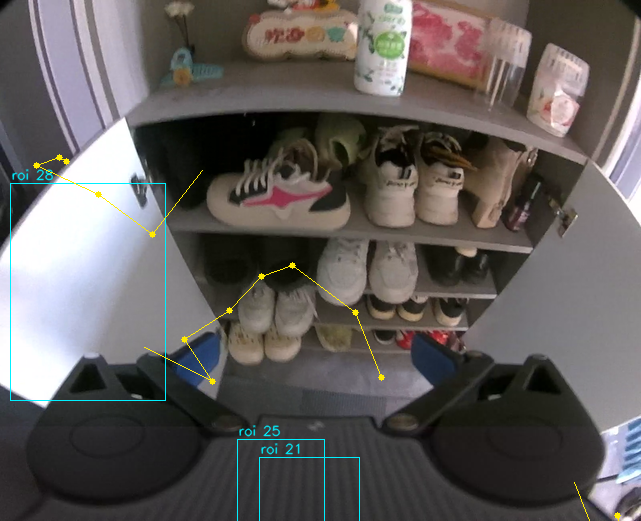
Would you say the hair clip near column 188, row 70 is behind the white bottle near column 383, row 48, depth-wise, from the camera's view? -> Yes
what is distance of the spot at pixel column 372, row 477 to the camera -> 1.7 inches
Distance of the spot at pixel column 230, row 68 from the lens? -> 16.6 inches
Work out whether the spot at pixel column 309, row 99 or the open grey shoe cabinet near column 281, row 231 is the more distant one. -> The open grey shoe cabinet near column 281, row 231
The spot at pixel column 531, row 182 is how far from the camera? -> 16.6 inches
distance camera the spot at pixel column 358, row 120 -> 19.9 inches
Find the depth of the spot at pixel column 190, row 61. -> 13.7 inches
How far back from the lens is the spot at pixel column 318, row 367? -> 40.8 inches
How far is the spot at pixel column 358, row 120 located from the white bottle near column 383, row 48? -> 9.2 inches
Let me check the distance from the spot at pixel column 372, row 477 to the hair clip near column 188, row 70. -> 20.5 inches
